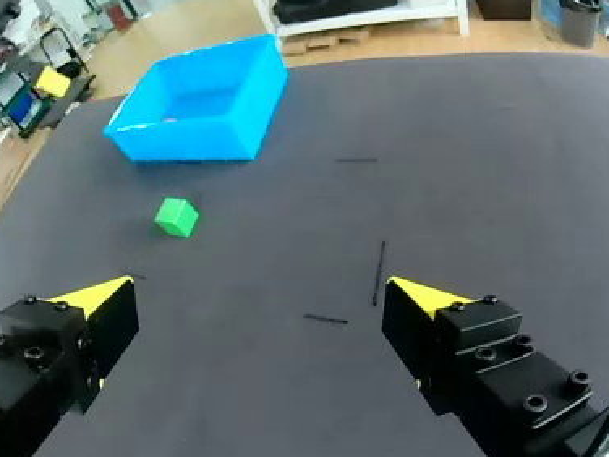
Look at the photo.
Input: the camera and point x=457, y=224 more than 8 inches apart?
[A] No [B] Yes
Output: [B] Yes
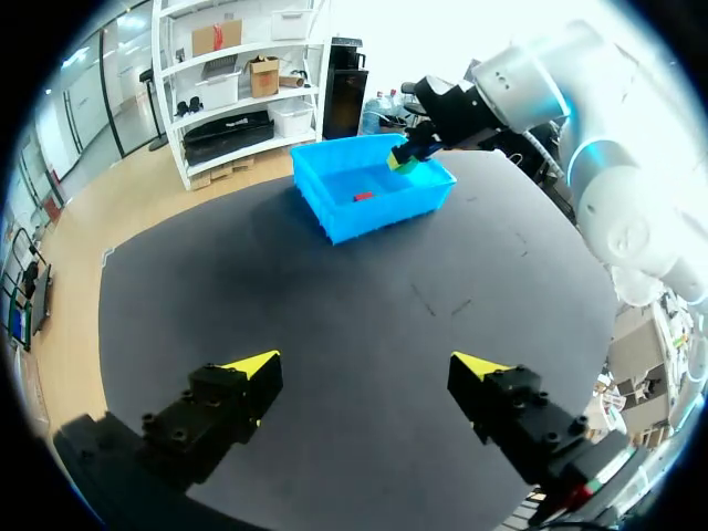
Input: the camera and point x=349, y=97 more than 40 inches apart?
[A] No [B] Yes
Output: [B] Yes
